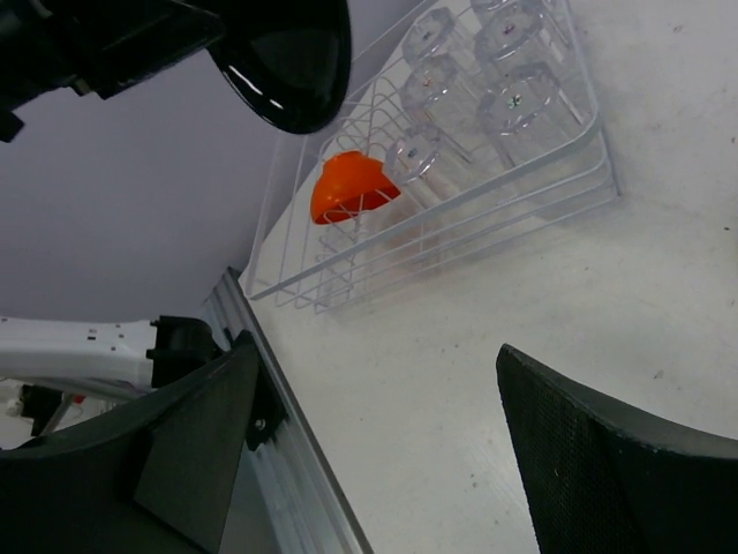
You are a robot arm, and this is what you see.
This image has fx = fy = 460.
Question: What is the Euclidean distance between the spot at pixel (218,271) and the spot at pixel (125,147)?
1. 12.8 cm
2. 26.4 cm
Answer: 2.

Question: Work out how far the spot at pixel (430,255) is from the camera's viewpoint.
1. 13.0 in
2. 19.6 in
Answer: 2.

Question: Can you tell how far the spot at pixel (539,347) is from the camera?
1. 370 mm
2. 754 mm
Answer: 1.

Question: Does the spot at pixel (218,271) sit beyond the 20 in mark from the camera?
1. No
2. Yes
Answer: 2.

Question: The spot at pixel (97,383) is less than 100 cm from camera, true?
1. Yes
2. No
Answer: 1.

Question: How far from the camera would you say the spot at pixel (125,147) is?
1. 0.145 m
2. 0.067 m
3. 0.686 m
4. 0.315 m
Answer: 3.

